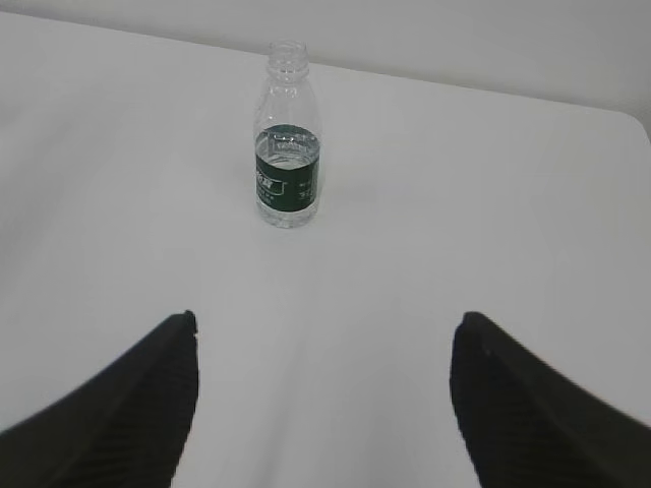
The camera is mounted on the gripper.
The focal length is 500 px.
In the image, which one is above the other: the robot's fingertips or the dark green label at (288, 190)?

the dark green label at (288, 190)

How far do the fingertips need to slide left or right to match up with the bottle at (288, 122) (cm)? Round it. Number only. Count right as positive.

-2

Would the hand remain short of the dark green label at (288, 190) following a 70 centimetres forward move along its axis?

nope

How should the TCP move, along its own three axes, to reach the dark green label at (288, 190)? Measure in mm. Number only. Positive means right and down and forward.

[-25, 80, 314]

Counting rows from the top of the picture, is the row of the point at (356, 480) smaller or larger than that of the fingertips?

larger

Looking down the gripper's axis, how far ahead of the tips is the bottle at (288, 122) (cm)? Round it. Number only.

31

